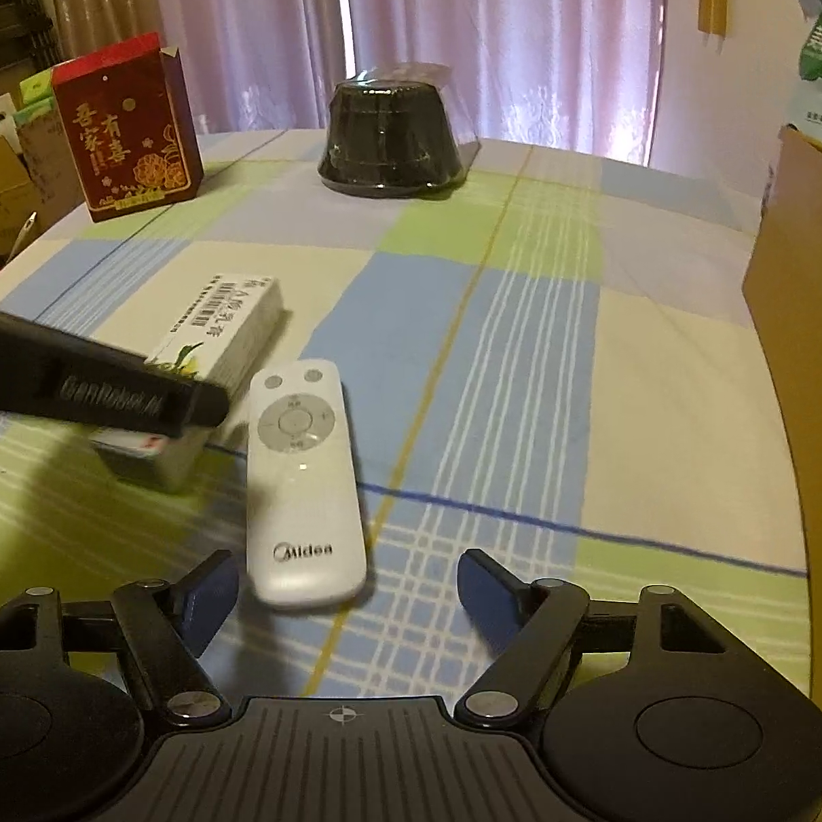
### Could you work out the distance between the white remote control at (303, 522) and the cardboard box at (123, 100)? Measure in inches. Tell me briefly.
Just about 15 in.

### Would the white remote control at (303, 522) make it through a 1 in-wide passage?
No

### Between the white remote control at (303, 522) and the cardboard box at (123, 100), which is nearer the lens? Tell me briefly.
The white remote control is in front.

